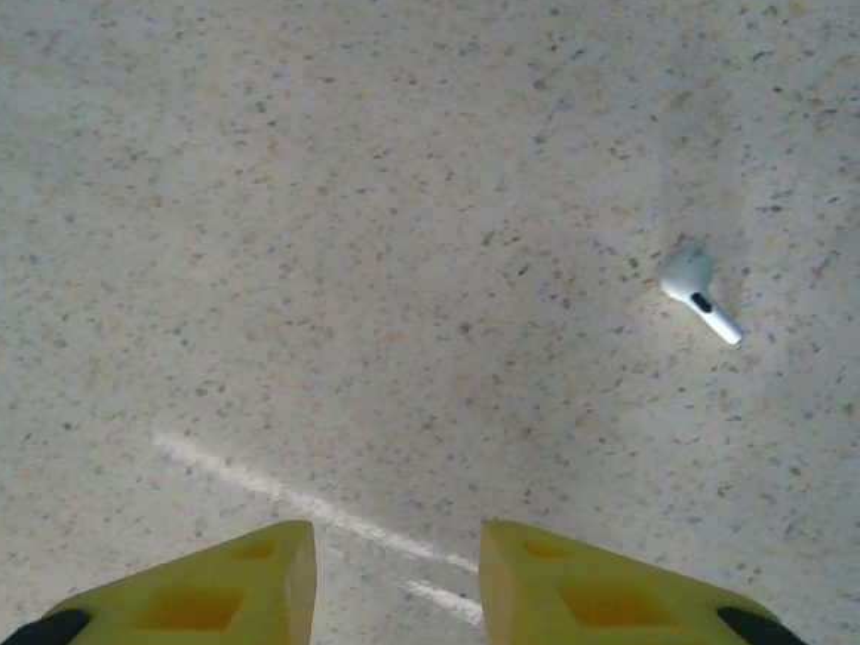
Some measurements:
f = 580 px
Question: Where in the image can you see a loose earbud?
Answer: (697, 295)

